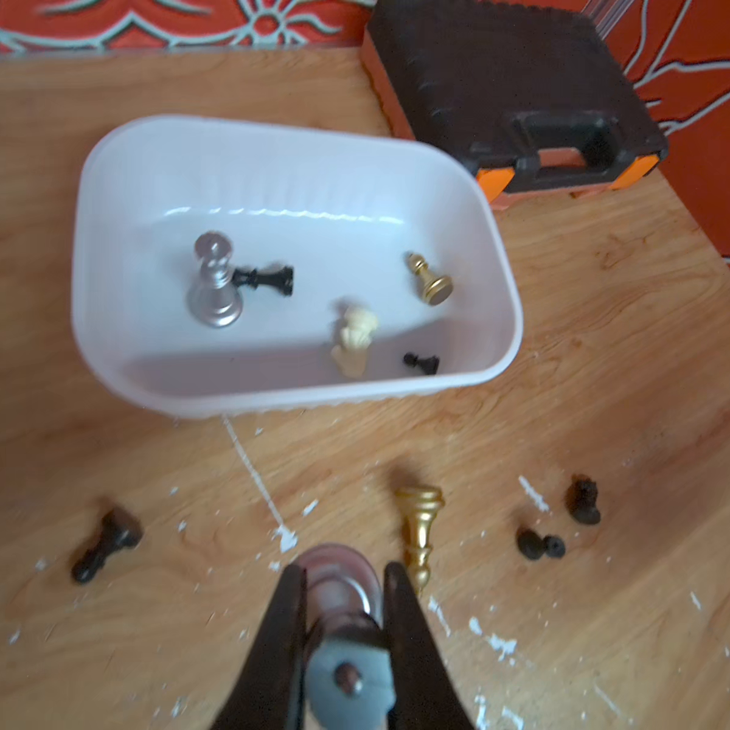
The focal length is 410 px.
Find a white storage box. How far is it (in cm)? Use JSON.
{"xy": [83, 266], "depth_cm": 18.9}
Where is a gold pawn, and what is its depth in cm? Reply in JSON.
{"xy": [429, 278], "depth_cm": 30.8}
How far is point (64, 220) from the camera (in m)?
0.262
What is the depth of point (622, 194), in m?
0.445
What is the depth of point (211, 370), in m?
0.251
